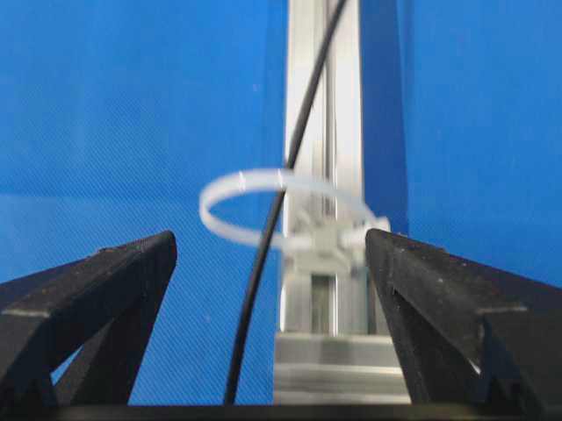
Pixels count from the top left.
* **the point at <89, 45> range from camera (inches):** 10.2
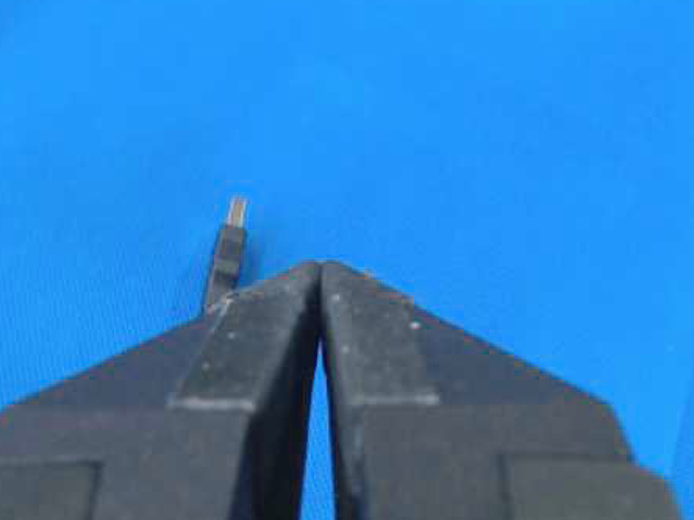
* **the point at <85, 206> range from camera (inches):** 10.6
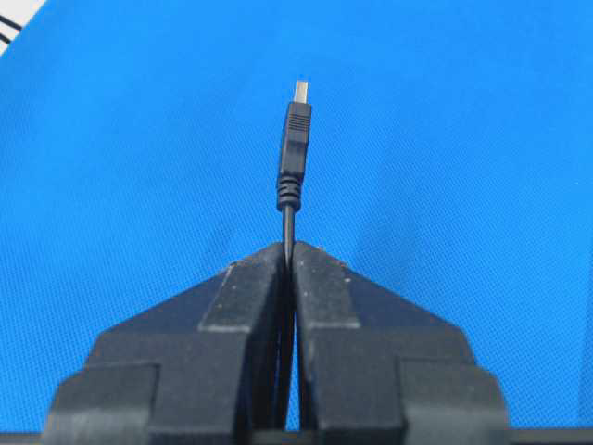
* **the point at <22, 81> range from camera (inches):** 10.1
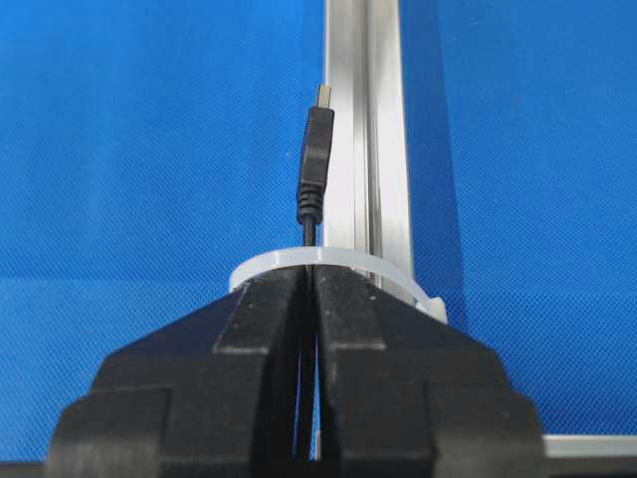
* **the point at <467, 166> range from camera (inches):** 10.0
